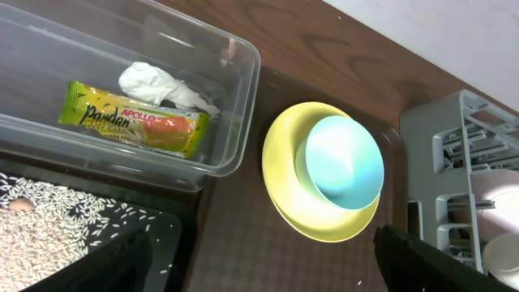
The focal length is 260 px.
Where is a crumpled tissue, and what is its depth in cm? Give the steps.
Pixel: (162, 85)
Endpoints: (121, 74), (215, 105)
Size in the image = √((215 - 121)² + (105 - 74)²) = 99 px
Real size ≈ 10.3 cm
Distance from the camera = focal length × real size / size in the image = 260 × 10.3 / 99 = 27.1 cm
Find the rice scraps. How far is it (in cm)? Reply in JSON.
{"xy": [40, 235], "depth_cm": 22.8}
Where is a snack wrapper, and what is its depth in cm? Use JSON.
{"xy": [133, 120], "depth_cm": 26.8}
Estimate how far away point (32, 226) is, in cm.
22.8
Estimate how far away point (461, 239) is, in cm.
33.5
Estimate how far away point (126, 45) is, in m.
0.29
